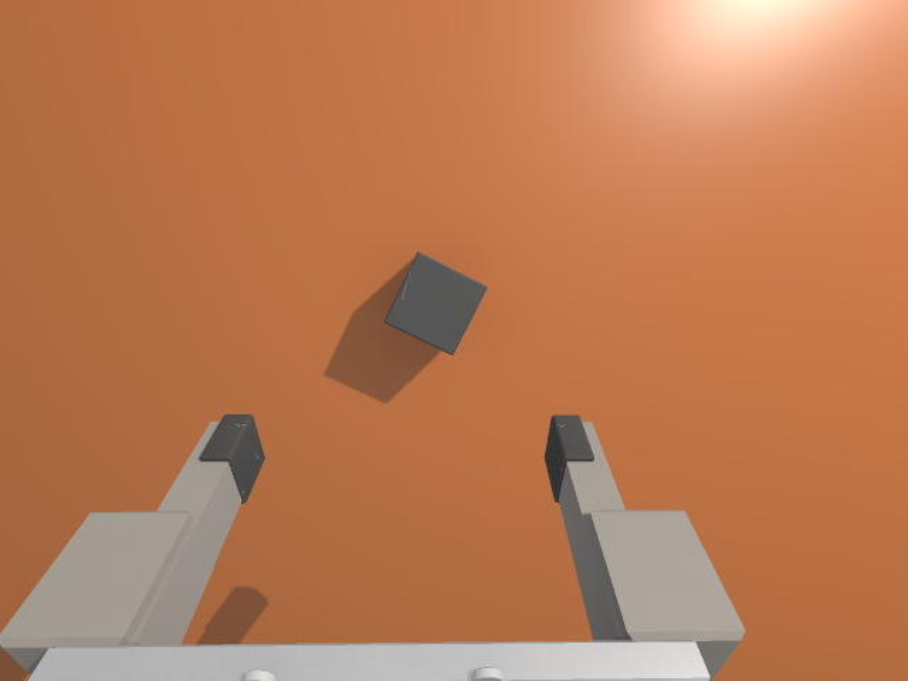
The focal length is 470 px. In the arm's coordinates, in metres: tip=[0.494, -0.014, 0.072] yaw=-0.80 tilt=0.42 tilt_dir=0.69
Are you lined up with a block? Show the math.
Block: pixel (434, 304)
Where the gripper would land: (415, 352)
Gap right in the picture ≈ 0.009 m
Gap up in the picture ≈ 0.028 m
Picture right, in the arm's axes = (cos(yaw), sin(yaw)) = (cos(-0.80), sin(-0.80)) = (0.697, -0.717)
Picture up, in the arm's axes = (-sin(yaw), cos(yaw)) = (0.717, 0.697)
Move = gap right × picture right + gap up × picture up = 0.009 × (0.697, -0.717) + 0.028 × (0.717, 0.697) = (0.026, 0.013) m
New position = tip + move = (0.494, -0.014) + (0.026, 0.013) = (0.520, -0.001) m
Distance to move = √(0.026² + 0.013²) = 0.029 m
Lined up (within 0.02 m)? 0.029 ≥ 0.02, so no
